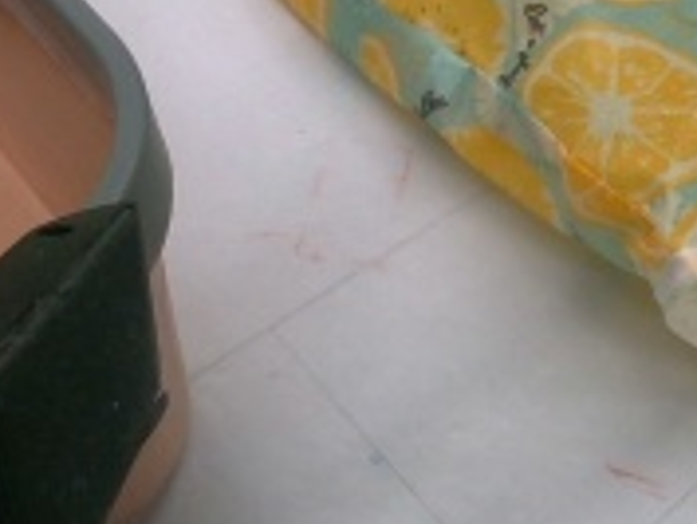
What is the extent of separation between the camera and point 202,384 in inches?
7.83

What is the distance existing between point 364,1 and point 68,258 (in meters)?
0.168

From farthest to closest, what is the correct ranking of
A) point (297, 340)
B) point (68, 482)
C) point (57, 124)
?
point (297, 340)
point (57, 124)
point (68, 482)

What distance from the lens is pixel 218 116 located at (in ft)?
0.822

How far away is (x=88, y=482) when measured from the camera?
88 millimetres

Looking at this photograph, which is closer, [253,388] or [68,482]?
[68,482]

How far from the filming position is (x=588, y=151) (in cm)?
18.3

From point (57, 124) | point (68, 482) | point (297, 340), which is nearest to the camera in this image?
point (68, 482)

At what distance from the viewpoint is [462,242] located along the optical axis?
0.729 ft

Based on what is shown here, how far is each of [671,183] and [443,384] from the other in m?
0.068

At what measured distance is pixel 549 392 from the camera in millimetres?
195

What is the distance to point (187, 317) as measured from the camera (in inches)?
8.26

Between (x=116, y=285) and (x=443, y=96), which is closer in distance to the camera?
(x=116, y=285)

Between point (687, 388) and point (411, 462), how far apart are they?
0.068m

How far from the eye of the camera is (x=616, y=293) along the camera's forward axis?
0.212 meters

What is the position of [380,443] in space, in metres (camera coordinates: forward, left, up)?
(0.189, -0.007, -0.041)

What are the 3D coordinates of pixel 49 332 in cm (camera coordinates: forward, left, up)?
(8.3, 2.8, -0.7)

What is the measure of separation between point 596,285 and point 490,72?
59 millimetres

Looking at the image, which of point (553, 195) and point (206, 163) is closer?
point (553, 195)

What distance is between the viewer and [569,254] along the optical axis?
0.720 ft

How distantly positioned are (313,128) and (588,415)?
112mm

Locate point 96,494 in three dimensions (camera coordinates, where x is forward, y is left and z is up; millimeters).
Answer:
(89, 26, -24)
